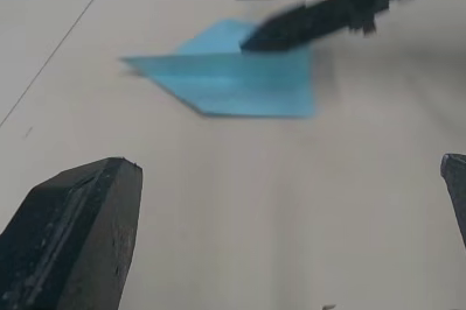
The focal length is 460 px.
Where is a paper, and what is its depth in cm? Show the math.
Location: (222, 82)
Edges: (130, 64), (309, 71)
Size in pixels = √((309 − 130)² + (71 − 64)²) = 179 px
True size ≈ 14.5 cm
Distance = focal length × true size / size in pixels = 460 × 14.5 / 179 = 37.3 cm
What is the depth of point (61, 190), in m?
0.074
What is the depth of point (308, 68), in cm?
36.6
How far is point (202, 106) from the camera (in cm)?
33.1
